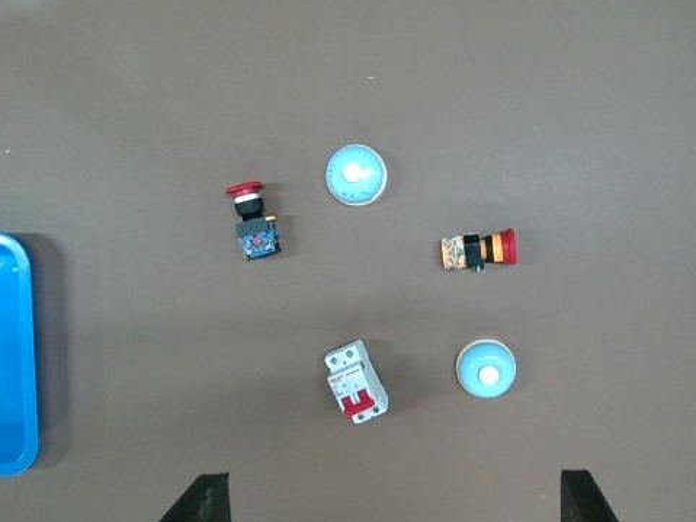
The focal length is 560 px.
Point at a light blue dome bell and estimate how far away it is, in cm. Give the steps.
Position in the image: (484, 365)
Edges: (456, 368), (515, 368)
Size in pixels = 515 − 456 = 59 px
True size ≈ 6.1 cm
Depth = focal length × true size ÷ size in pixels = 560 × 6.1 ÷ 59 = 57.9 cm
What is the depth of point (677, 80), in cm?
58.9
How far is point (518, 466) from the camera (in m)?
0.625
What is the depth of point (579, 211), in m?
0.602
